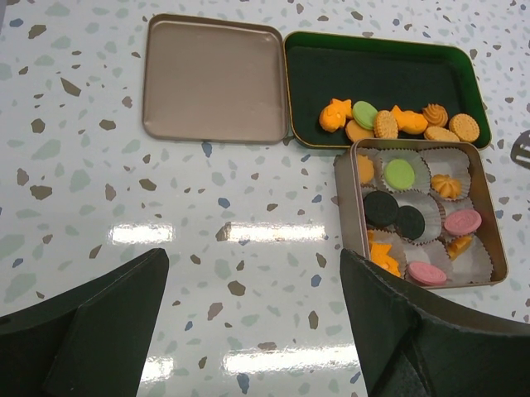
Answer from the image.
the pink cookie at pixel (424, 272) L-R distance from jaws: Right: 19.8 cm
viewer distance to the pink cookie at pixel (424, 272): 39.2 cm
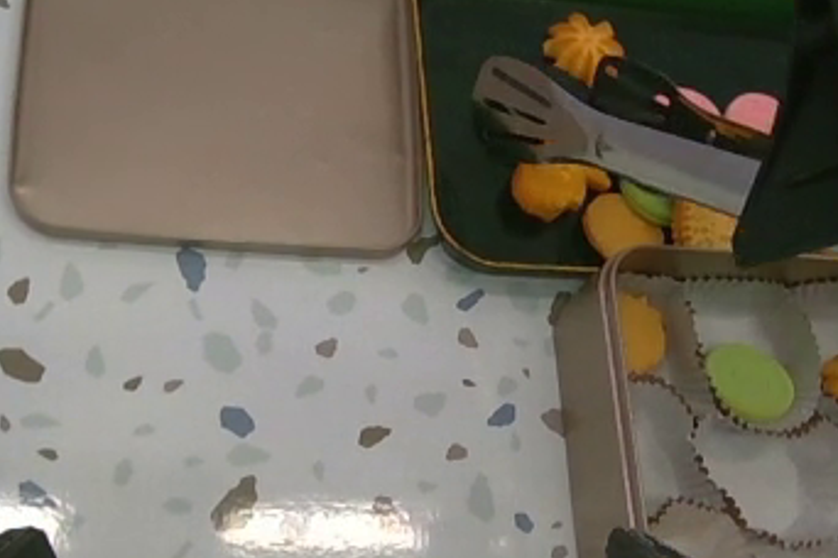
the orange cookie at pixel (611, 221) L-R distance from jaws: Right: 12.4 cm
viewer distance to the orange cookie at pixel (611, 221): 46.8 cm
